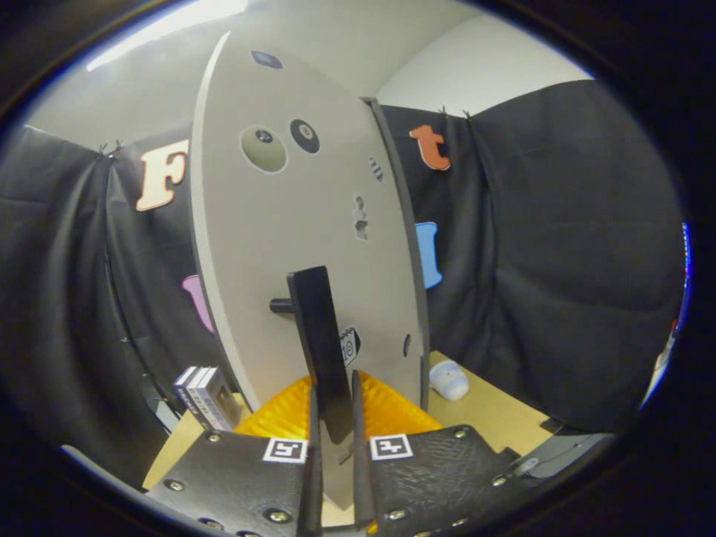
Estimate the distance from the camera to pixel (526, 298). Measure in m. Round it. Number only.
0.91
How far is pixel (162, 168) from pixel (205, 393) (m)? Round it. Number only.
0.90
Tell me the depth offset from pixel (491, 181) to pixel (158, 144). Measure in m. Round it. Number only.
-0.42
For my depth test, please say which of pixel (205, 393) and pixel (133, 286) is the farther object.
pixel (133, 286)
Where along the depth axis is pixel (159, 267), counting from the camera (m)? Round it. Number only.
0.67
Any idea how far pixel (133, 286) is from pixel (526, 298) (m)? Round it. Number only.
1.63
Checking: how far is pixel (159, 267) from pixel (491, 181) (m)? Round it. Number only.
1.50
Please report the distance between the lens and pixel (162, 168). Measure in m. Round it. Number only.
0.62
